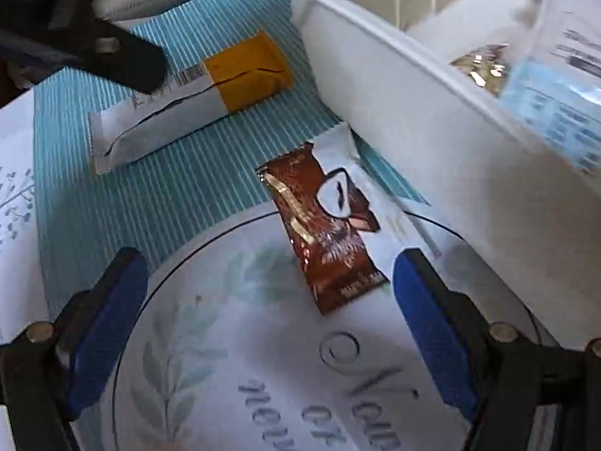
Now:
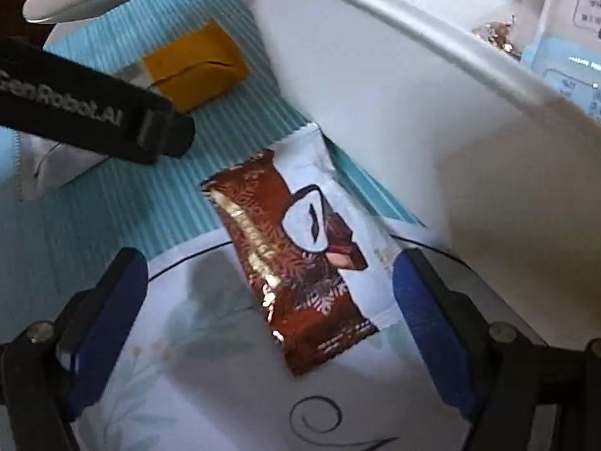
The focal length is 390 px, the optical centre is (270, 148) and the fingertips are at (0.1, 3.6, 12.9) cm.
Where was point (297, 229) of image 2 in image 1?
[327, 201]
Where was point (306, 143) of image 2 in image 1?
[338, 136]
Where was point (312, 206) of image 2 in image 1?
[340, 183]
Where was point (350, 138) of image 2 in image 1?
[375, 137]
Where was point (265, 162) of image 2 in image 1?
[305, 151]
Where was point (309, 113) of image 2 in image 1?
[342, 113]
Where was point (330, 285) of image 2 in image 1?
[351, 243]
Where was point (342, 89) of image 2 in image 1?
[368, 98]
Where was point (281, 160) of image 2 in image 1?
[318, 150]
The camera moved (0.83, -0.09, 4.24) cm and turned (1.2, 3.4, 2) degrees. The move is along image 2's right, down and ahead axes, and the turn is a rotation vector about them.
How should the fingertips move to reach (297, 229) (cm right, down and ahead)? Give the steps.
Same point in image 1: (327, 201)
Lens distortion: small
Without the rotation = (327, 201) rotated by (-1.2, -3.4, -2) degrees = (306, 207)
Shift in y = 207 - 229 = -22 px
Pixels from centre = 207 - 148 = 59 px
Depth = (focal length * move down - pixels from centre * move ahead) / shift = (390 * (-0.09) - 59 * 4.24) / (-22) = (-35.1 - 250.16) / (-22) = -285.26 / (-22) = 13.0 cm
Right of the camera = (x - centre x) * depth / focal length = (297 - 270) * 13.0 / 390 = 0.9 cm
Down from the camera = (y - centre y) * depth / focal length = (229 - 148) * 13.0 / 390 = 2.7 cm
From the fingertips = (right, down, depth) - fingertips = (0.9, 2.7, 13.0) - (0.1, 3.6, 12.9) = (0.8, -0.9, 0.1) cm
Between the fingers? yes
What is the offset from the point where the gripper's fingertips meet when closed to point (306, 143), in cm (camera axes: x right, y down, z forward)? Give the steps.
Same point in image 1: (338, 136)
Lens distortion: small
Without the rotation = (338, 136) rotated by (-1.2, -3.4, -2) degrees = (314, 142)
Shift in x = 314 - 306 = 8 px, too small to triangulate
Depth: about 15.8 cm
Right of the camera = (x - centre x) * depth / focal length = (306 - 270) * 15.8 / 390 = 1.5 cm
Down from the camera = (y - centre y) * depth / focal length = (143 - 148) * 15.8 / 390 = -0.2 cm
From the fingertips = (right, down, depth) - fingertips = (1.5, -0.2, 15.8) - (0.1, 3.6, 12.9) = (1.4, -3.8, 2.9) cm
Between the fingers? no
